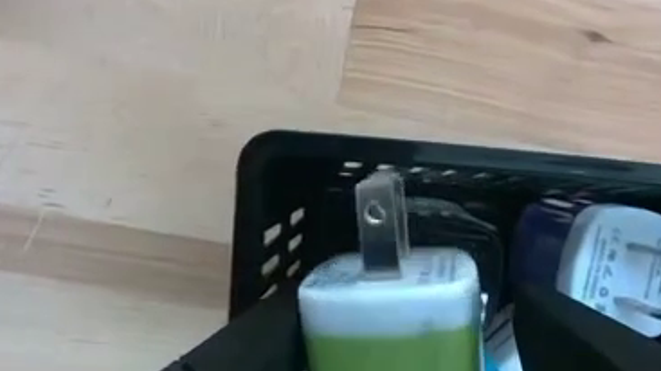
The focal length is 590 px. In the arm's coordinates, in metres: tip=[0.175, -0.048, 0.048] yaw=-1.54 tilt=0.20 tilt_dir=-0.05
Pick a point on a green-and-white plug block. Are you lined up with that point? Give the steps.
Green-and-white plug block: at (389, 368)
Where the gripper would land: (423, 316)
Error right in the image ≈ -0.007 m
Error up in the image ≈ -0.002 m
Image right, in the arm's axes = (cos(yaw), sin(yaw)) = (cos(-1.54), sin(-1.54)) = (0.031, -1.000)
Image up, in the arm's axes = (-sin(yaw), cos(yaw)) = (1.000, 0.031)
Move = error right × image right + error up × image up = -0.007 × (0.031, -1.000) + (-0.002) × (1.000, 0.031) = (-0.002, 0.007) m
New position = tip + move = (0.175, -0.048) + (-0.002, 0.007) = (0.173, -0.041) m
Length of the move = √((-0.002)² + 0.007²) = 0.007 m
Lined up (within 0.02 m)? 0.007 < 0.02, so yes
